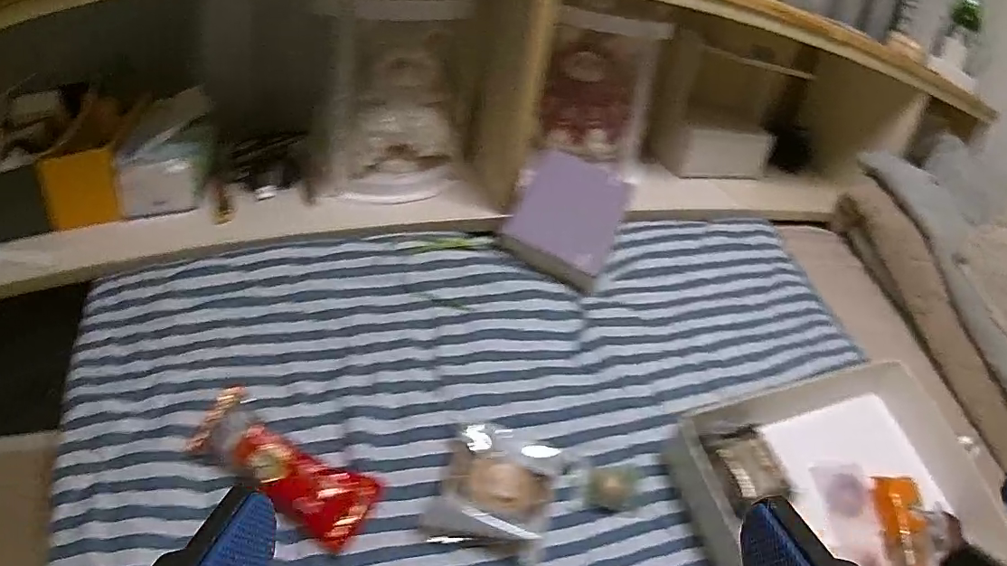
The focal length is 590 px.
In a horizontally flipped copy of this photo, is the round pastry to the right or left of the red packet at [298, 484]?
Answer: left
If a detector's box for the round pastry landed squarely on the red packet at [298, 484], is the box displaced to the left or right of where it belongs?
Answer: left
